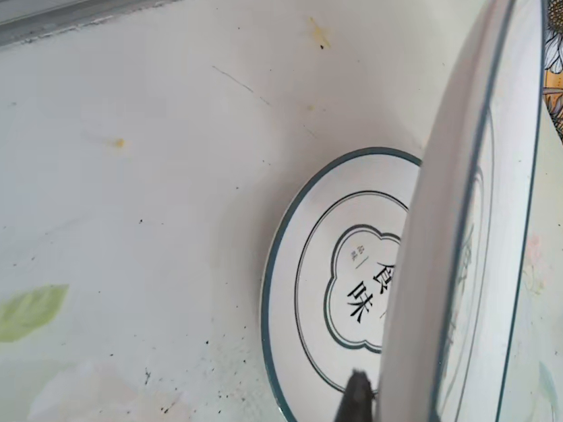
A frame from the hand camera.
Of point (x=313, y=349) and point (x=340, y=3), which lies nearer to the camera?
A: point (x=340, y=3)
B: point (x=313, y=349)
B: point (x=313, y=349)
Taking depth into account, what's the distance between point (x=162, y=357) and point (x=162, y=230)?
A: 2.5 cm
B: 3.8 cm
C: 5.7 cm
C: 5.7 cm
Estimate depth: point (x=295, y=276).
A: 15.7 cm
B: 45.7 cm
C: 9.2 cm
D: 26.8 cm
D: 26.8 cm
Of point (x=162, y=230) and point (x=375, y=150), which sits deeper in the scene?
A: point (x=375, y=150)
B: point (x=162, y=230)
A: point (x=375, y=150)
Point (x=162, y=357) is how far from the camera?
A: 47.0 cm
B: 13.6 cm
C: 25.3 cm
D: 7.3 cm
C: 25.3 cm
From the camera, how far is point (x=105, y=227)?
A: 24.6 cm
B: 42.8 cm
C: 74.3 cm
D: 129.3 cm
A: 24.6 cm
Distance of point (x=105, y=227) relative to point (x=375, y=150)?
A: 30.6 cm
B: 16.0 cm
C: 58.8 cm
B: 16.0 cm
